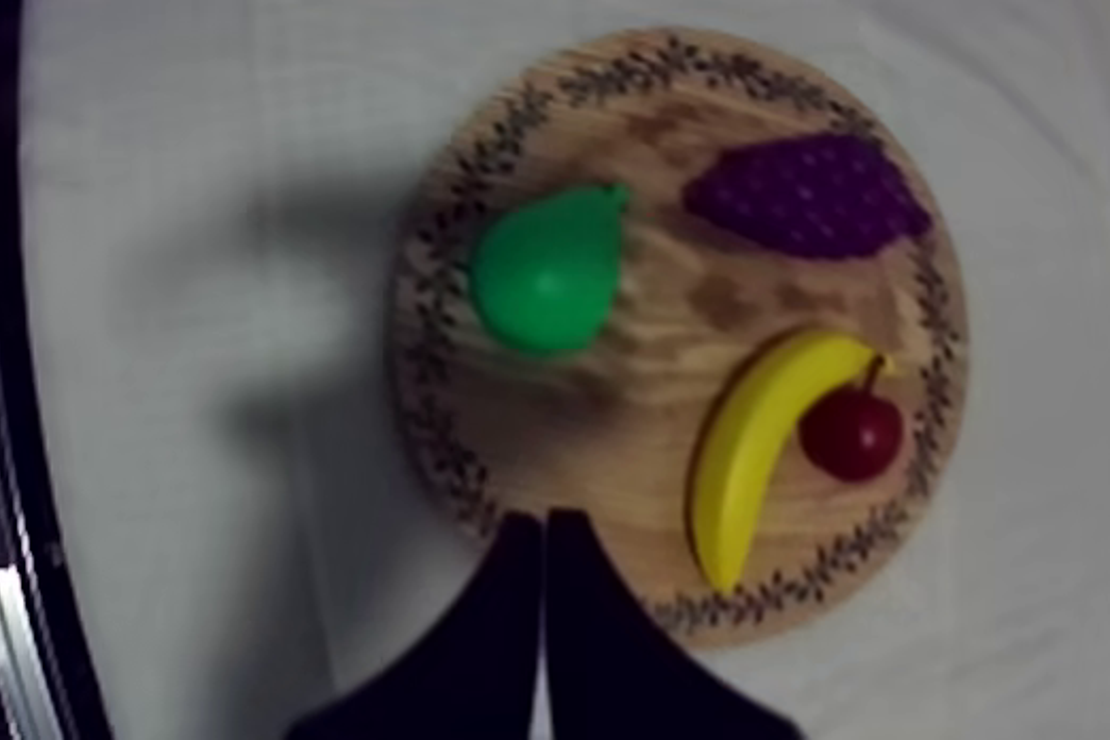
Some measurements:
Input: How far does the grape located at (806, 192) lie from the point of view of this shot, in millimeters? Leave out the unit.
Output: 366
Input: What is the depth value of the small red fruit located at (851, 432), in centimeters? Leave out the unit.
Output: 37.4
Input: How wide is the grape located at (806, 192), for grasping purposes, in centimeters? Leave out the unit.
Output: 5.9
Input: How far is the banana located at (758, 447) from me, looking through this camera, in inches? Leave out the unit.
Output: 14.4
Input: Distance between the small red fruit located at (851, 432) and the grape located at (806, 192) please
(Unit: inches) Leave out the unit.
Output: 4.5
